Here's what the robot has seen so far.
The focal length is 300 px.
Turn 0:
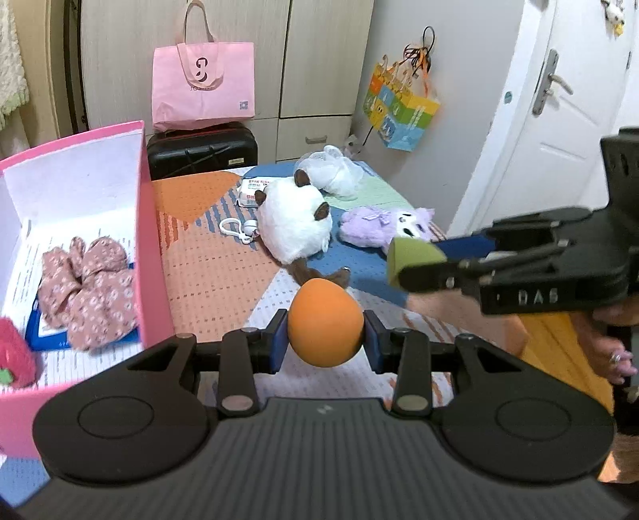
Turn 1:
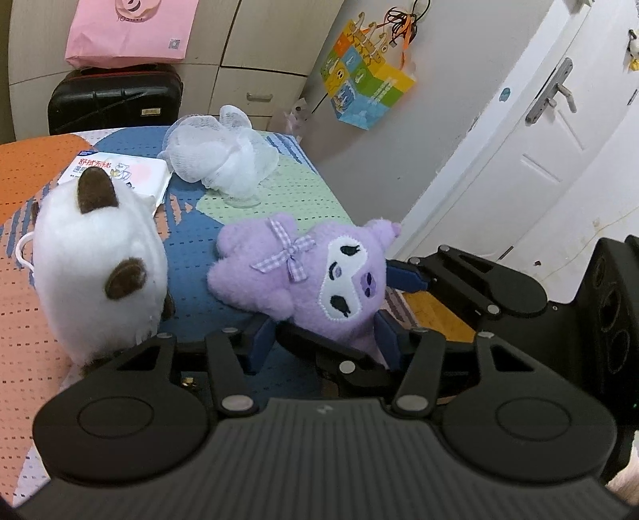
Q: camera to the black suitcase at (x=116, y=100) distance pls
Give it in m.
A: Approx. 0.489 metres.
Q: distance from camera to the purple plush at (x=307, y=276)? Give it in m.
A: Approx. 0.153 metres.
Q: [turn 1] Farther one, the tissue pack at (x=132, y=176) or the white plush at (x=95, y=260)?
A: The tissue pack.
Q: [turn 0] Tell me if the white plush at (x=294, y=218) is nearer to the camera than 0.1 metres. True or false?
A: False.
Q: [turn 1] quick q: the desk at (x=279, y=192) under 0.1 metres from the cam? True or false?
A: False.
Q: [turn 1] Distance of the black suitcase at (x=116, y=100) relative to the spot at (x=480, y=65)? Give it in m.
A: Approx. 0.800 metres.
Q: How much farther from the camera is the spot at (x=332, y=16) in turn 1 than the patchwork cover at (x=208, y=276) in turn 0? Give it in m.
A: 0.527 metres.
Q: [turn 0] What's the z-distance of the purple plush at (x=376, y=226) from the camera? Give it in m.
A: Approx. 0.306 metres.
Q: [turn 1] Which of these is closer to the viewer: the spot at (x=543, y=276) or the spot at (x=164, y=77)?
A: The spot at (x=164, y=77).
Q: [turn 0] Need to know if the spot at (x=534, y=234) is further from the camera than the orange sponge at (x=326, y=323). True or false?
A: True.
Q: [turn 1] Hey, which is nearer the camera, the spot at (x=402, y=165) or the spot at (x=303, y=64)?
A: The spot at (x=402, y=165).
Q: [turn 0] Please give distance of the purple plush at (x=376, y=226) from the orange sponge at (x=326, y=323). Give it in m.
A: Approx. 0.194 metres.
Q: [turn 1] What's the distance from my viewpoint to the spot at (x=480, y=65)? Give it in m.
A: Approx. 0.479 metres.
